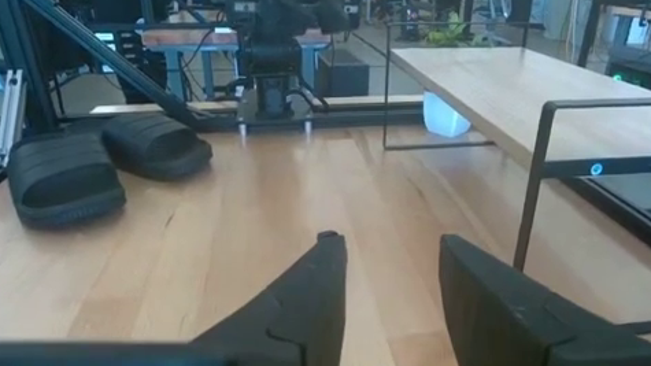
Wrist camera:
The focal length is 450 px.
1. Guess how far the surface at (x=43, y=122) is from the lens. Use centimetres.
69.9 cm.
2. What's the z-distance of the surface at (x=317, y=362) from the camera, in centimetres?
6.8 cm.
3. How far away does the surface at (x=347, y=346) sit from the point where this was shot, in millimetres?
327 mm.
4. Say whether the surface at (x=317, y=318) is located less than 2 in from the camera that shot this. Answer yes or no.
No.
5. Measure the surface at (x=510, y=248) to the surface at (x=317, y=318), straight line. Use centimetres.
41.4 cm.
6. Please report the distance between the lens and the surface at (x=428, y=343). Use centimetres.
32.6 cm.
